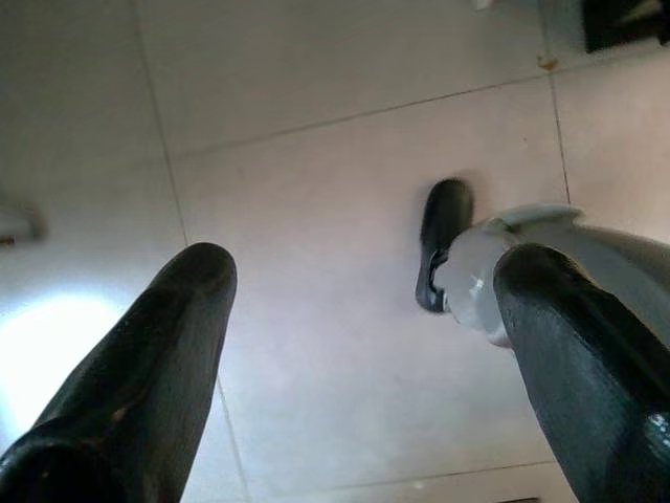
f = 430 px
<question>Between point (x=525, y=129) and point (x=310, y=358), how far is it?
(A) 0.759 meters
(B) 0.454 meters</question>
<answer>(B)</answer>
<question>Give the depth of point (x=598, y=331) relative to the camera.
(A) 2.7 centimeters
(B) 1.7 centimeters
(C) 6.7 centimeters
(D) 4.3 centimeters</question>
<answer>(C)</answer>
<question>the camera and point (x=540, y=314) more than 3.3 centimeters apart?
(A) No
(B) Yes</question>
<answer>(B)</answer>
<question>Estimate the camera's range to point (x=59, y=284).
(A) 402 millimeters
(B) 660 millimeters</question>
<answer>(B)</answer>
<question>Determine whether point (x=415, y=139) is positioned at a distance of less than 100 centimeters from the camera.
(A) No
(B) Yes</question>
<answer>(B)</answer>
